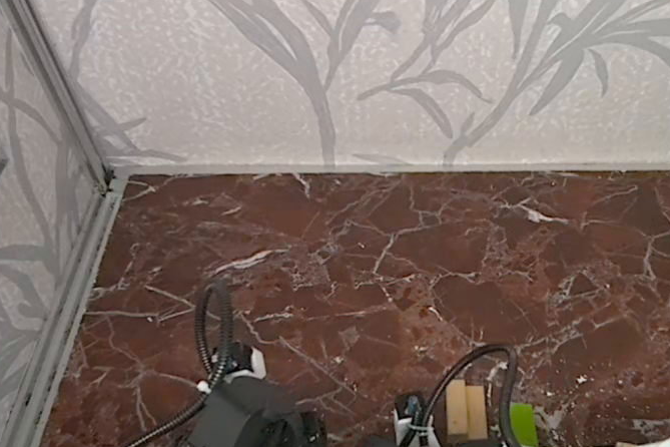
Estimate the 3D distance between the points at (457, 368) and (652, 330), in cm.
38.3
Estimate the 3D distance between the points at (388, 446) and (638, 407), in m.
0.433
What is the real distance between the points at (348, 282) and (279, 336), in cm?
13.2
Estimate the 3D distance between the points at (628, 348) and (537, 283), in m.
0.160
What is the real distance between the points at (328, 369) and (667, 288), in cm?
50.9
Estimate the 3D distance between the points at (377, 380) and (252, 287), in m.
0.243
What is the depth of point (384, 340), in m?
1.039
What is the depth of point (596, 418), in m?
0.958
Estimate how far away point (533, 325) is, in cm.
105.3
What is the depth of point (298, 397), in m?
0.980
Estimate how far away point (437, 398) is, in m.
0.790
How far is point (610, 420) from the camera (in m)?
0.958
